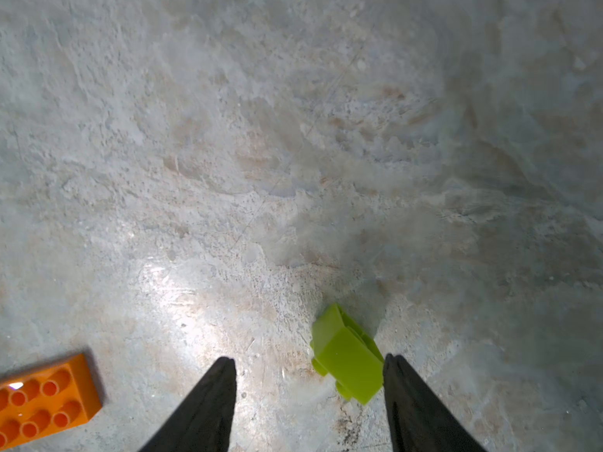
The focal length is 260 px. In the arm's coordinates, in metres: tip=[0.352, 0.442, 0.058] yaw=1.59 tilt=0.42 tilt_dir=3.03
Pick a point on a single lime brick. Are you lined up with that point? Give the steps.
Single lime brick: at (346, 356)
Where the gripper would land: (301, 315)
Gap right in the image ≈ 0.020 m
Gap up in the image ≈ -0.007 m
Image right, in the arm's axes = (cos(yaw), sin(yaw)) = (cos(1.59), sin(1.59)) = (-0.019, 1.000)
Image up, in the arm's axes = (-sin(yaw), cos(yaw)) = (-1.000, -0.019)
Move = gap right · image right + gap up · image up = 0.020 · (-0.019, 1.000) + (-0.007) · (-1.000, -0.019) = (0.007, 0.020) m
Goal = tip + move = (0.352, 0.442) + (0.007, 0.020) = (0.359, 0.462) m
Length of the move = √(0.007² + 0.020²) = 0.021 m
Lined up (within 0.02 m)? 0.021 ≥ 0.02, so no
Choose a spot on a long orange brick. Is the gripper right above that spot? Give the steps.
Long orange brick: at (25, 406)
Where the gripper would land: (301, 315)
Gap right in the image ≈ -0.141 m
Gap up in the image ≈ -0.040 m
Image right, in the arm's axes = (cos(yaw), sin(yaw)) = (cos(1.59), sin(1.59)) = (-0.019, 1.000)
Image up, in the arm's axes = (-sin(yaw), cos(yaw)) = (-1.000, -0.019)
Move = gap right · image right + gap up · image up = -0.141 · (-0.019, 1.000) + (-0.040) · (-1.000, -0.019) = (0.043, -0.140) m
Goal = tip + move = (0.352, 0.442) + (0.043, -0.140) = (0.395, 0.302) m
Length of the move = √(0.043² + (-0.140)²) = 0.146 m
Lined up (within 0.02 m)? 0.146 ≥ 0.02, so no
